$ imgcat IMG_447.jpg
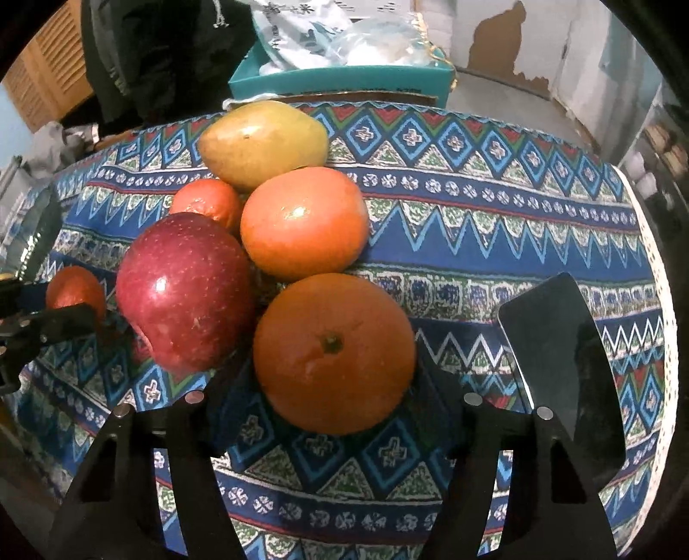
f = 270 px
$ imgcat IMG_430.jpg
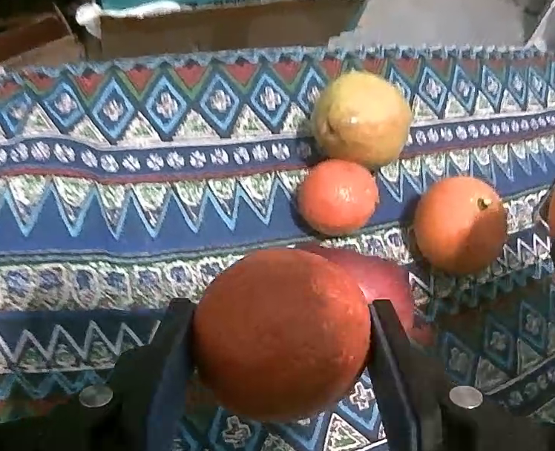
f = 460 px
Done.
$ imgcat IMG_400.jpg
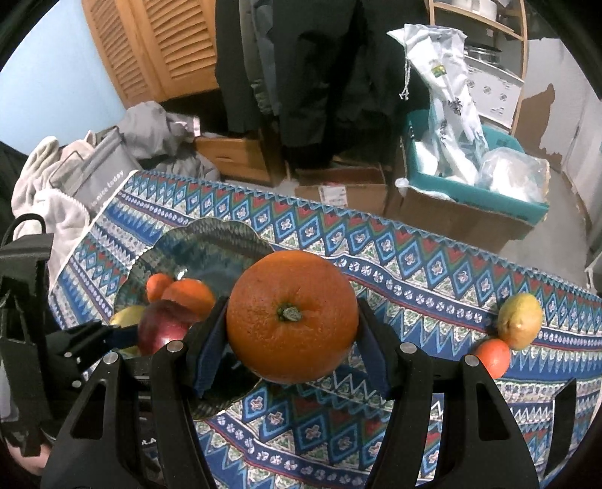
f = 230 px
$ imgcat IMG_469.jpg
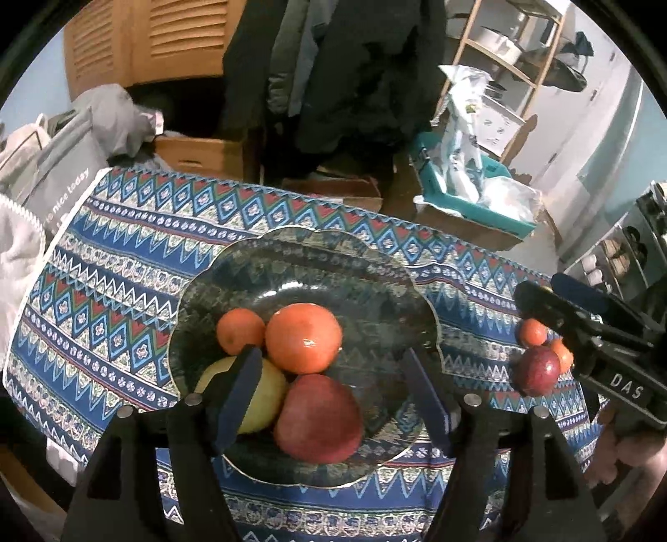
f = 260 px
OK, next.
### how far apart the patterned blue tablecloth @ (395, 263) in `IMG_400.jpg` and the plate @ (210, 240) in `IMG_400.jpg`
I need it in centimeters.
approx. 24.9cm

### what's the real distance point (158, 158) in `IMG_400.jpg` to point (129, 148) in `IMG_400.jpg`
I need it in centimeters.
approx. 12.2cm

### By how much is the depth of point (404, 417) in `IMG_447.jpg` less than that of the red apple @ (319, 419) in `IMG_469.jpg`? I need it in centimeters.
4.2cm

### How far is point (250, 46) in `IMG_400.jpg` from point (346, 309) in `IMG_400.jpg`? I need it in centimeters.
approx. 54.8cm

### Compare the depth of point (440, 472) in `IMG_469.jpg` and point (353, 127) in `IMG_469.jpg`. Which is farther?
point (353, 127) in `IMG_469.jpg`

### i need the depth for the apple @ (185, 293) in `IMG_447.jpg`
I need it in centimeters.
approx. 8.7cm

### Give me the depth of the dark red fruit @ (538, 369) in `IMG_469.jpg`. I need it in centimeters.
approx. 23.5cm

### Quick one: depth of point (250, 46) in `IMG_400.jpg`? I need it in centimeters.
approx. 36.8cm

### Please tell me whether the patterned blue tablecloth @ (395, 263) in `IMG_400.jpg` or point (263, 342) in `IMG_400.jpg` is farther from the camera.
the patterned blue tablecloth @ (395, 263) in `IMG_400.jpg`

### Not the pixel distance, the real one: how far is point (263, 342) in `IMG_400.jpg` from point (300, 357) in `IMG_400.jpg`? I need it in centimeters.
approx. 1.6cm

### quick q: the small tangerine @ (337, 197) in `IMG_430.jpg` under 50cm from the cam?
yes

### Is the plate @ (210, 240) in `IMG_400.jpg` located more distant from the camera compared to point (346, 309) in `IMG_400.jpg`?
yes

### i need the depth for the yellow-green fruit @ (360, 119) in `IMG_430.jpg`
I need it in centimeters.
approx. 25.7cm

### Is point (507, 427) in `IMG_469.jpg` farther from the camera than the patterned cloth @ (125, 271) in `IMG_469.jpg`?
no

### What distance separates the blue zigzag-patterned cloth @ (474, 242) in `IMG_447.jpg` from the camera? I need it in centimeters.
approx. 15.4cm

